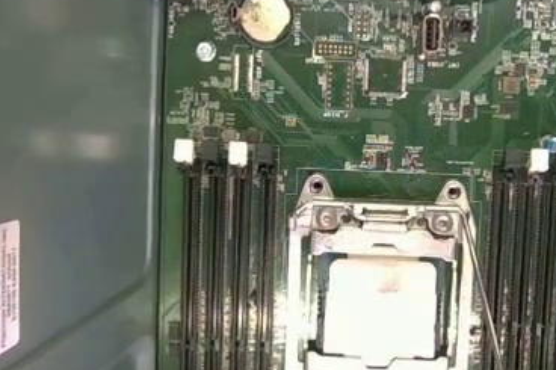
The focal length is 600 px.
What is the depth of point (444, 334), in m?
0.247
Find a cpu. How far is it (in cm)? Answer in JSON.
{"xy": [384, 308], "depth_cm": 24.2}
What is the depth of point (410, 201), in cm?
24.7
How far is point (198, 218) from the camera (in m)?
0.244
